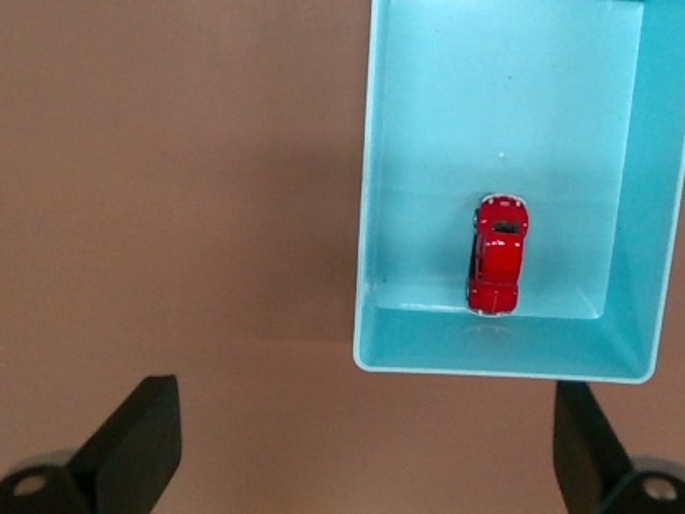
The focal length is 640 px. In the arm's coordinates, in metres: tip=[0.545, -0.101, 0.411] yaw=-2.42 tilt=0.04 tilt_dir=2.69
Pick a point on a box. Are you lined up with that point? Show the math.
Box: at (657, 162)
Going straight down, the gripper lands at: (390, 159)
Error right in the picture ≈ 0.217 m
Error up in the picture ≈ 0.004 m
Picture right, in the arm's axes = (cos(yaw), sin(yaw)) = (cos(-2.42), sin(-2.42)) = (-0.751, -0.661)
Picture up, in the arm's axes = (-sin(yaw), cos(yaw)) = (0.661, -0.751)
Move = error right × picture right + error up × picture up = 0.217 × (-0.751, -0.661) + 0.004 × (0.661, -0.751) = (-0.160, -0.146) m
Goal = tip + move = (0.545, -0.101) + (-0.160, -0.146) = (0.385, -0.247) m
Length of the move = √((-0.160)² + (-0.146)²) = 0.217 m
Lined up (within 0.02 m)? 0.217 ≥ 0.02, so no
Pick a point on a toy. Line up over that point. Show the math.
Toy: at (497, 252)
Going straight down, the gripper lands at: (390, 159)
Error right in the picture ≈ 0.089 m
Error up in the picture ≈ -0.070 m
Picture right, in the arm's axes = (cos(yaw), sin(yaw)) = (cos(-2.42), sin(-2.42)) = (-0.751, -0.661)
Picture up, in the arm's axes = (-sin(yaw), cos(yaw)) = (0.661, -0.751)
Move = error right × picture right + error up × picture up = 0.089 × (-0.751, -0.661) + (-0.070) × (0.661, -0.751) = (-0.113, -0.006) m
Goal = tip + move = (0.545, -0.101) + (-0.113, -0.006) = (0.432, -0.107) m
Length of the move = √((-0.113)² + (-0.006)²) = 0.113 m
Lined up already (within 0.02 m)? 0.113 ≥ 0.02, so no
